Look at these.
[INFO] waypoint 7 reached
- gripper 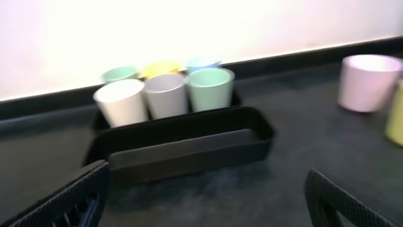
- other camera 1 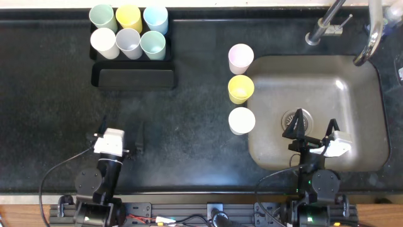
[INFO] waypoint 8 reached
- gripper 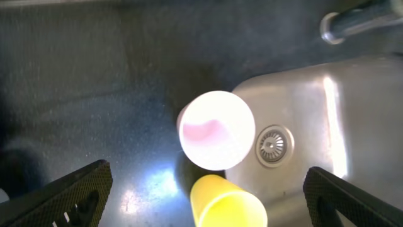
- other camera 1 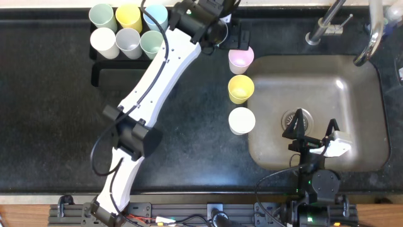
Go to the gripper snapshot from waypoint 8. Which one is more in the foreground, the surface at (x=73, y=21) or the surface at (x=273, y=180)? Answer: surface at (x=73, y=21)
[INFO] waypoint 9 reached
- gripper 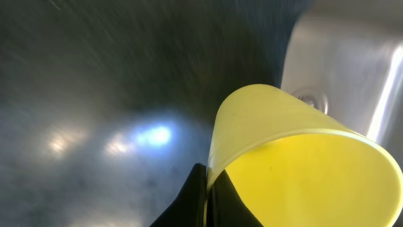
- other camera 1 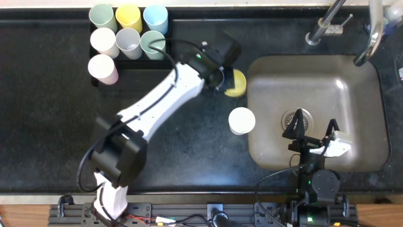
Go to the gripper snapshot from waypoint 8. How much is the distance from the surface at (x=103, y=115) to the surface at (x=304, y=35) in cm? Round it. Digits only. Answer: 32
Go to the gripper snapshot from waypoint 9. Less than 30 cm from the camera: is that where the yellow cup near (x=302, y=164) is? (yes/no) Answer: yes
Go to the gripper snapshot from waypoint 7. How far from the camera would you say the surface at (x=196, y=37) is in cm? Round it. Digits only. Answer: 49
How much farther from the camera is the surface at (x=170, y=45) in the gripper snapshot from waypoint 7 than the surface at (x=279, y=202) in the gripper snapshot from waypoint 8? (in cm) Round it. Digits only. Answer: 17
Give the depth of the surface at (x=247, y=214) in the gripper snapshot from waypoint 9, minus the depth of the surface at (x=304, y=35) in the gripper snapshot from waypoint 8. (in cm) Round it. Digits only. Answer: -26
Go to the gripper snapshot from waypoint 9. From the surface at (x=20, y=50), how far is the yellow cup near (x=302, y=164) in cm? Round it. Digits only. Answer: 20
